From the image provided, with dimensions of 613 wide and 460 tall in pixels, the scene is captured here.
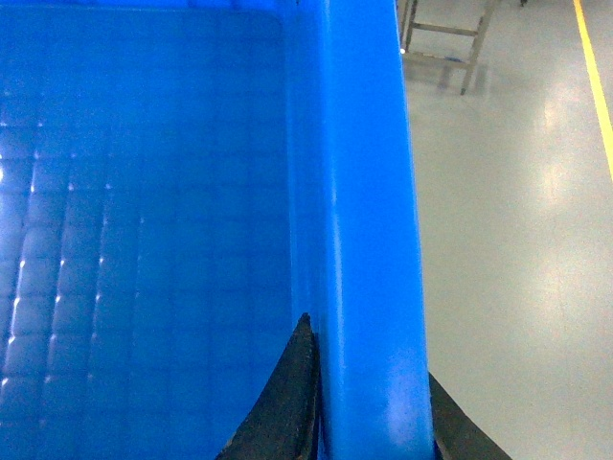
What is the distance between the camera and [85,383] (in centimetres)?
20.0

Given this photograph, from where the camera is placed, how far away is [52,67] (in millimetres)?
241

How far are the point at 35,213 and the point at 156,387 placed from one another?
12.2cm

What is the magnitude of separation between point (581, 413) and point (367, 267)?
1472 mm

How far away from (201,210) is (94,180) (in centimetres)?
6.6

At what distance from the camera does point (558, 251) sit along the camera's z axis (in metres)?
1.42

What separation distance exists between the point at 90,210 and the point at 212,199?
70 mm

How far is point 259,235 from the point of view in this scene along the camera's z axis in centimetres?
22.3

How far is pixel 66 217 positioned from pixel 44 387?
0.09 m

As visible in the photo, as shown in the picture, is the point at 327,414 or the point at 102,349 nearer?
the point at 327,414

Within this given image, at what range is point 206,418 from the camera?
0.650 feet

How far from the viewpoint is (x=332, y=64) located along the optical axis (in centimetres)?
7.3

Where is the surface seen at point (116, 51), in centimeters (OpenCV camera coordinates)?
(-12.6, -12.0, 24.5)

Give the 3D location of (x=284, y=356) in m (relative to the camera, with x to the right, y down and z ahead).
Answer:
(-0.005, 0.023, 0.074)

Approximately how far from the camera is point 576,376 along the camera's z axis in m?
1.23

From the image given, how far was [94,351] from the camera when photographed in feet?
0.67

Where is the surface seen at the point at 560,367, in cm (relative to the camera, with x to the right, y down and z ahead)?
(80.4, 41.9, 124.4)

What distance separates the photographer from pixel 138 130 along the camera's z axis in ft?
0.77

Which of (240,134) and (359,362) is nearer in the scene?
(359,362)

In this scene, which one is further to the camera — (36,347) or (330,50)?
(36,347)

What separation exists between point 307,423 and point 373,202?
0.04 meters
